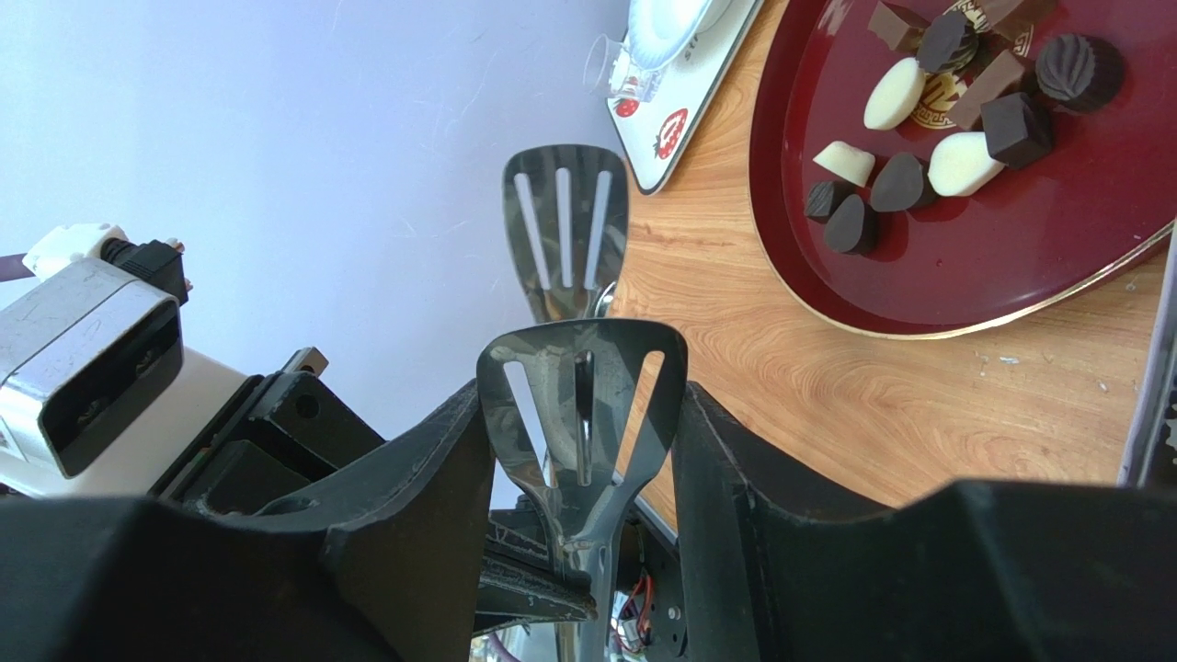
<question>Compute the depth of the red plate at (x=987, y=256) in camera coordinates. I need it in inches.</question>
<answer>About 11 in from the camera.</answer>
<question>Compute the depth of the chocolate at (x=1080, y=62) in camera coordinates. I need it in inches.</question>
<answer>About 10 in from the camera.</answer>
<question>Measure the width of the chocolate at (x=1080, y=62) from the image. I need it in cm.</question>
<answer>Probably around 3 cm.</answer>
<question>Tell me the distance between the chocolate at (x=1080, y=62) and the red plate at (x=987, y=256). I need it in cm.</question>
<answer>Just about 9 cm.</answer>
